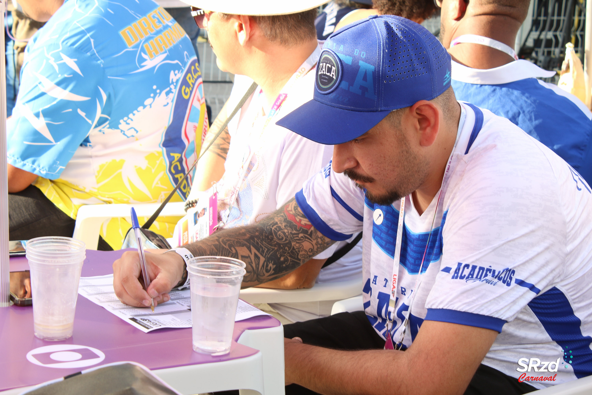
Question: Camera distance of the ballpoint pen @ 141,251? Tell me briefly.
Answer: 110.1 cm.

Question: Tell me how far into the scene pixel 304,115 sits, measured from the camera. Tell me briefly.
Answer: Estimated at 118.9 cm.

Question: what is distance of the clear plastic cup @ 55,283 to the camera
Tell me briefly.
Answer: The depth is 97.3 cm.

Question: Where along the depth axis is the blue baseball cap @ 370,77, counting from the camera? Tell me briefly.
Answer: 111.3 cm or so.

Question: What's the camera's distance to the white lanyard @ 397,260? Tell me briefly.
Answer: It's roughly 122.6 cm from the lens.

